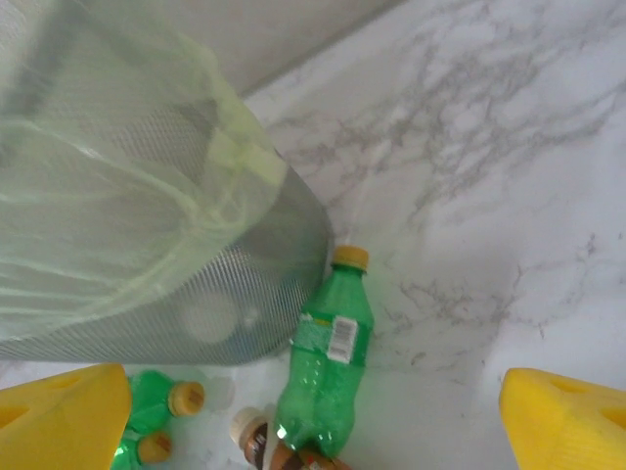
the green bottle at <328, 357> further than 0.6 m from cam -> no
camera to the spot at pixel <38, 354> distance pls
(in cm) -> 20.8 cm.
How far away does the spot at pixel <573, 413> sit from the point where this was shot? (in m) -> The spot at pixel <573, 413> sits about 0.069 m away.
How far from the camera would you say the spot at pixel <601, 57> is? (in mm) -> The spot at pixel <601, 57> sits about 322 mm away.
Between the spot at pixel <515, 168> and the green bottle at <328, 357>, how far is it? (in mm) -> About 221 mm.
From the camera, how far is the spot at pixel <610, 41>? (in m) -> 0.323 m or so.
